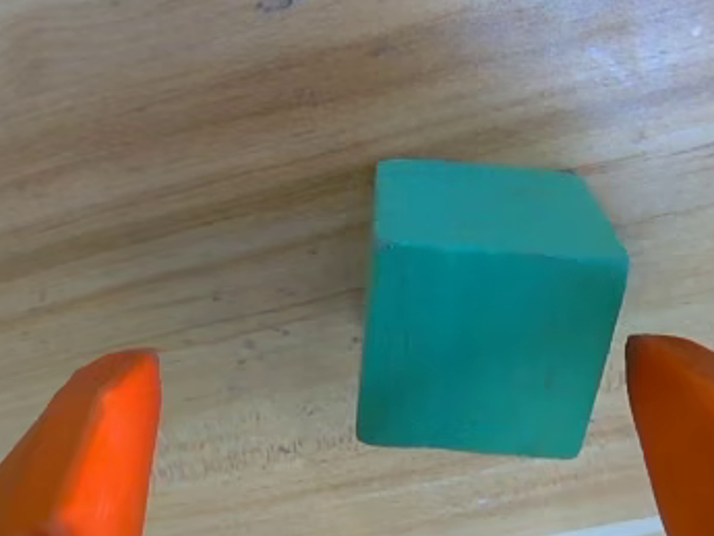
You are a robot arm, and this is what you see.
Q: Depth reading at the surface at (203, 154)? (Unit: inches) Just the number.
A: 6.4
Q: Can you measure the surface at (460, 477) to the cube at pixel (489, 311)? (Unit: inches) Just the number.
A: 3.2
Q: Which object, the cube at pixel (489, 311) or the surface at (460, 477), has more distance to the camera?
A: surface at (460, 477)
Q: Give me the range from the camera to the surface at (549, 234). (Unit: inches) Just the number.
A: 5.3
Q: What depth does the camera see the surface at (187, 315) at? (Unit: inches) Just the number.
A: 7.1
